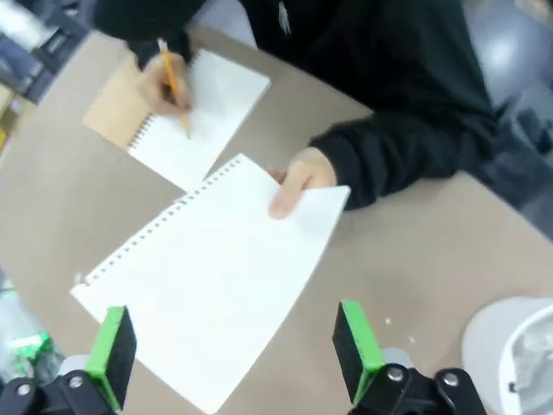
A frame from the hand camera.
Need depth of the point at (428,104) from the camera.
Close to 40.5 cm.
What's the distance to the paper sheet seen at (211,308) from the camera position?
Close to 24.8 cm.
Please verify whether the lens is less than 80 cm from the point at (216,107). (Y/N)
Y
is the point at (194,360) closer than 17 cm to the camera
(Y/N)
N
